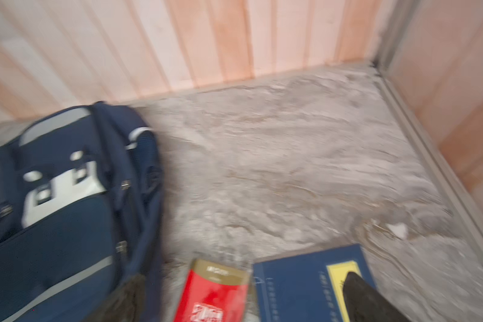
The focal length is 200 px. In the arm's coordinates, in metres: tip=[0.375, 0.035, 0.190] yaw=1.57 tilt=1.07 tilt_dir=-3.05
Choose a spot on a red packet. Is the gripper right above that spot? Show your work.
Red packet: at (208, 304)
Where the gripper would land: (266, 302)
Offset right in the image ≈ -0.068 m
Offset up in the image ≈ 0.000 m
Image right, in the arm's axes = (cos(yaw), sin(yaw)) = (cos(1.57), sin(1.57)) = (0.001, 1.000)
Image up, in the arm's axes = (-sin(yaw), cos(yaw)) = (-1.000, 0.001)
Move = offset right × image right + offset up × image up = -0.068 × (0.001, 1.000) + 0.000 × (-1.000, 0.001) = (0.000, -0.068) m
Goal = tip + move = (0.375, 0.035) + (0.000, -0.068) = (0.375, -0.033) m
Length of the move = √(0.000² + (-0.068)²) = 0.068 m
Lined up (within 0.02 m)? 0.068 ≥ 0.02, so no
